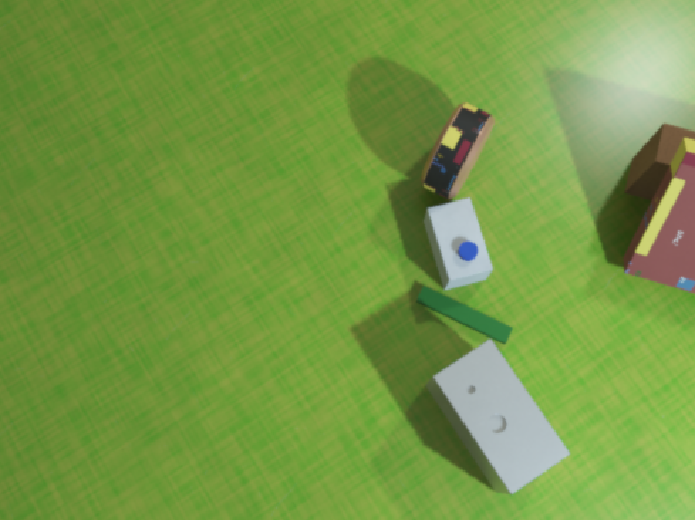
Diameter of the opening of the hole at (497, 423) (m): 0.015
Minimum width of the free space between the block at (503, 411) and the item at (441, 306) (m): 0.016
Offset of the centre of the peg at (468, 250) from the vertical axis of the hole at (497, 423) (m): 0.150
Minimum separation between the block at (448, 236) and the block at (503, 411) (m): 0.061
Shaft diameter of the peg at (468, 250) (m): 0.017
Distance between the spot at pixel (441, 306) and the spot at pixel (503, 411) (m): 0.122
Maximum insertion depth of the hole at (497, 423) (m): 0.003
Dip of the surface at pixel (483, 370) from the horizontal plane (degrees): 0
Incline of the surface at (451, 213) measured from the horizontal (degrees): 0
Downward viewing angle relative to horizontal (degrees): 75
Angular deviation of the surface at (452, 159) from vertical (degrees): 55
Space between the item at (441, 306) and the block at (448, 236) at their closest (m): 0.006
